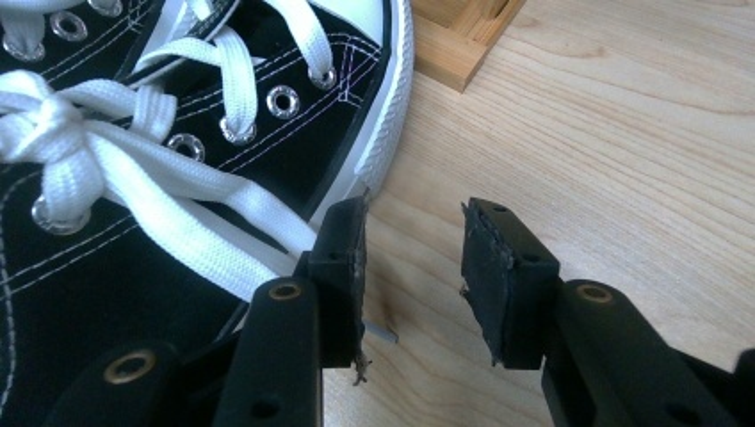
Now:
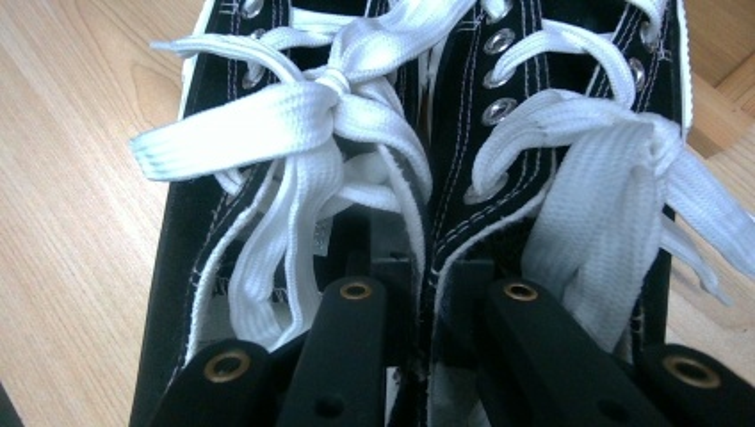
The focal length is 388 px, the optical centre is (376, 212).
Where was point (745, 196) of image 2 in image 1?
[503, 118]
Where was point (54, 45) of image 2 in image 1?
out of view
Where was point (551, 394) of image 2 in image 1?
on the gripper
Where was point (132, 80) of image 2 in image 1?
out of view
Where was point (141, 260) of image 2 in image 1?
out of view
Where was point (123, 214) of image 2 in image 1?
out of view
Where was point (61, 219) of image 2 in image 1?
out of view
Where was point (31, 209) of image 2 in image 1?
out of view
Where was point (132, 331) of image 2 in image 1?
out of view
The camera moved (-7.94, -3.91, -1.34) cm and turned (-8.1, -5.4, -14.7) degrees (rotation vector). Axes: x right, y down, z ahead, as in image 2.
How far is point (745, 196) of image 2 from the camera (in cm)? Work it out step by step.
Match in image 1: (503, 118)
Lens distortion: small
Without the rotation = (503, 118) rotated by (8.1, 5.4, 14.7) degrees = (580, 97)
Parallax in x = 580 - 745 = -165 px
Pixels from centre = 580 - 376 = 204 px
Depth = (focal length * move right - pixels from centre * move ahead) / parallax = (388 * (-7.94) - 204 * (-1.34)) / (-165) = (-3080.72 - (-273.36)) / (-165) = -2807.36 / (-165) = 17.0 cm
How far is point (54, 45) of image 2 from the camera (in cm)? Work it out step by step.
Match in image 1: out of view, so can't triangulate
Depth ~ 20.5 cm
